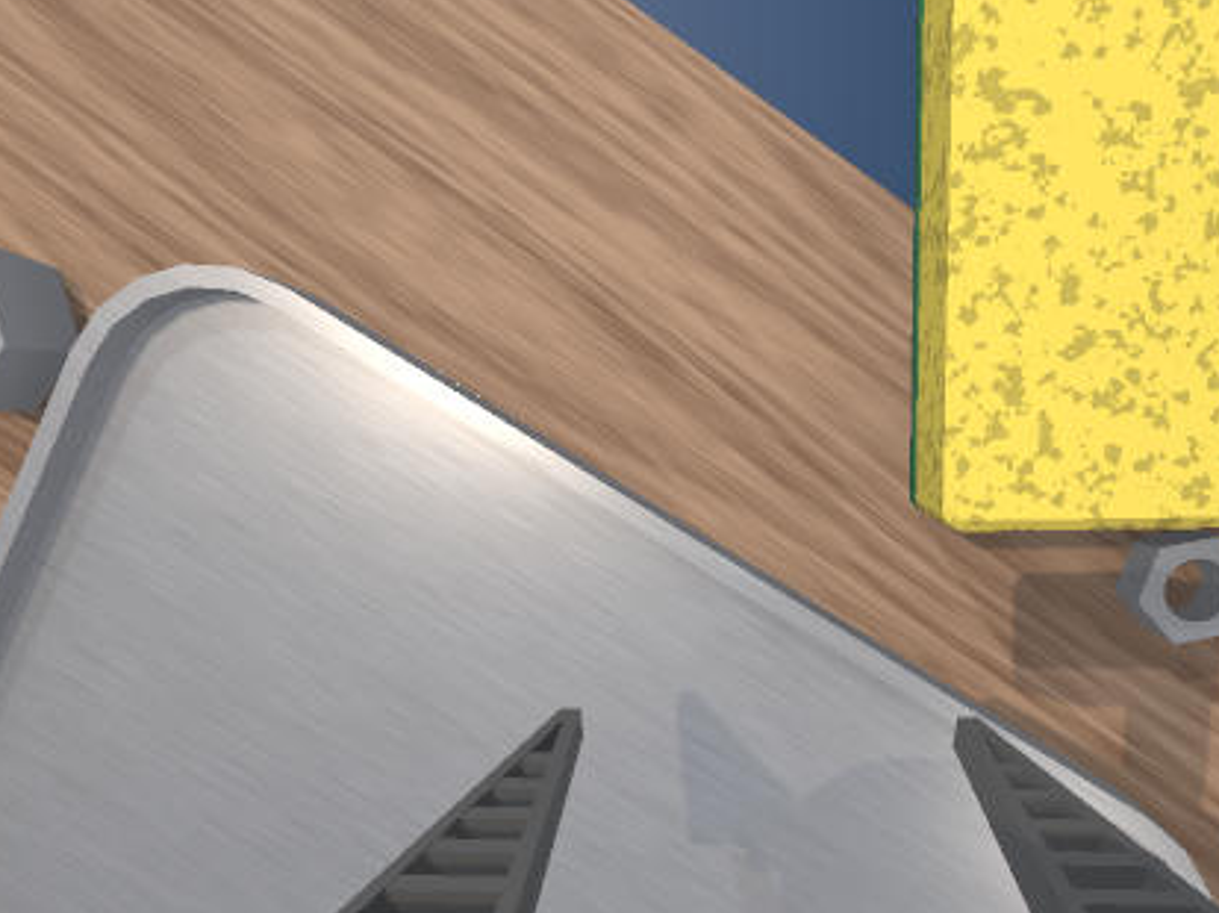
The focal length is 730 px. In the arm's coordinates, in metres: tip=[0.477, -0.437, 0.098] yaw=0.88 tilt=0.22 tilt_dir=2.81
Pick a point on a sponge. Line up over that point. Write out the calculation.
Sponge: at (1173, 175)
Going straight down, the gripper lands at: (769, 658)
Gap right in the picture: about 0.057 m
Gap up in the picture: about 0.086 m
Picture right, in the arm's axes = (cos(yaw), sin(yaw)) = (cos(0.88), sin(0.88)) = (0.637, 0.771)
Picture up, in the arm's axes = (-sin(yaw), cos(yaw)) = (-0.771, 0.637)
Move = gap right * picture right + gap up * picture up = 0.057 * (0.637, 0.771) + 0.086 * (-0.771, 0.637) = (-0.030, 0.099) m
New position = tip + move = (0.477, -0.437) + (-0.030, 0.099) = (0.447, -0.338) m
Distance to move = sqrt((-0.030)^2 + 0.099^2) = 0.103 m
Lined up before the move (within 0.02 m)? 0.103 >= 0.02, so no
